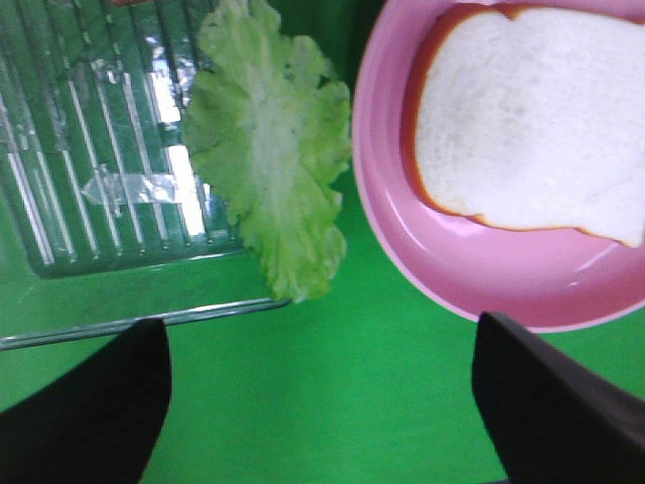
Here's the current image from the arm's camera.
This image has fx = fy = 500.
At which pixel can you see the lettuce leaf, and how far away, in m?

(267, 141), 0.187 metres

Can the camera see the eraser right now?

no

